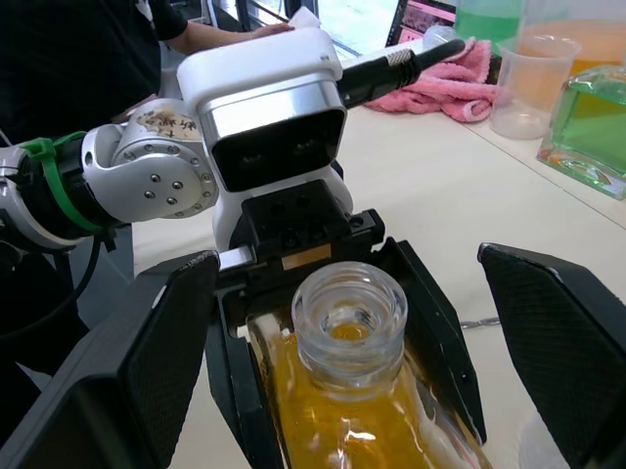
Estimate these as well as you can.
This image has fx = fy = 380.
<question>i need the depth for the point at (308, 452)
Use a full sentence.</question>
<answer>The point at (308, 452) sits 9.8 cm from the camera.</answer>
<question>i need the depth for the point at (155, 181)
Use a full sentence.</question>
<answer>The point at (155, 181) sits 20.0 cm from the camera.</answer>
<question>i need the depth for the point at (483, 17)
Use a full sentence.</question>
<answer>The point at (483, 17) sits 54.9 cm from the camera.</answer>
<question>i need the depth for the point at (533, 279)
Use a full sentence.</question>
<answer>The point at (533, 279) sits 7.8 cm from the camera.</answer>
<question>i need the depth for the point at (531, 116)
Use a full sentence.</question>
<answer>The point at (531, 116) sits 41.1 cm from the camera.</answer>
<question>i need the depth for the point at (311, 171)
Use a full sentence.</question>
<answer>The point at (311, 171) sits 14.0 cm from the camera.</answer>
<question>Where along the depth axis is the point at (48, 238), counting from the camera? Use a full sentence.</question>
<answer>The photo places the point at (48, 238) at a depth of 21.4 cm.</answer>
